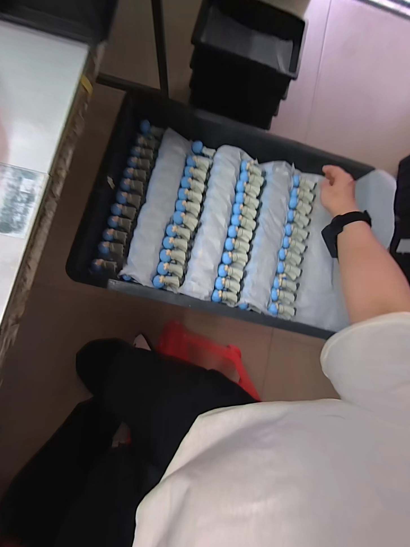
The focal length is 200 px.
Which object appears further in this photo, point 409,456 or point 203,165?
point 203,165

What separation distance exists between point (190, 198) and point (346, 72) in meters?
1.98

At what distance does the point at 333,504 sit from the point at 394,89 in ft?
7.12

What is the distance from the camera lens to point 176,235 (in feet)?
1.45

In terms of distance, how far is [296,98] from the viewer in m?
1.16

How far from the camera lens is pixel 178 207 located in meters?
0.44

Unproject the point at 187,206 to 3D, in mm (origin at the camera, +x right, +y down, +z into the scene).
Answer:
(-40, -150, 445)

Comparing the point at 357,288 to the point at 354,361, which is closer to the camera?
the point at 354,361

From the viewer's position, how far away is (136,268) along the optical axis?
40.3 cm

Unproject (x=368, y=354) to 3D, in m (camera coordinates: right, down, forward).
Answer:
(0.171, 0.085, 0.207)

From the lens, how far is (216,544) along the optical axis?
0.15 metres

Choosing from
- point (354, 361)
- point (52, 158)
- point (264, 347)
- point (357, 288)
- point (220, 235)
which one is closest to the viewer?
point (354, 361)

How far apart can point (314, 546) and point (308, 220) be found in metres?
0.49

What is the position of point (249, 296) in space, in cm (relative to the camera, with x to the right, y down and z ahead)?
(9.7, 5.1, 43.1)

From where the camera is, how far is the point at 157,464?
0.34 metres

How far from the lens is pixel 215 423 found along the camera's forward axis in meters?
0.29

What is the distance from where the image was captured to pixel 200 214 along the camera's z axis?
45.1 cm

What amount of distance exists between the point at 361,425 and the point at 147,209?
451 millimetres

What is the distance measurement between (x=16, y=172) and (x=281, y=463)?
399mm

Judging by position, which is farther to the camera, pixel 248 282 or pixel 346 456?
pixel 248 282

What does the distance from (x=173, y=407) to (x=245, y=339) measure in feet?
2.35

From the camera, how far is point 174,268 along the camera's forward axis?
1.383 feet

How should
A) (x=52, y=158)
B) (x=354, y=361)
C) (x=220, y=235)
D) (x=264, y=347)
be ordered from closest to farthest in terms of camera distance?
(x=354, y=361)
(x=52, y=158)
(x=220, y=235)
(x=264, y=347)
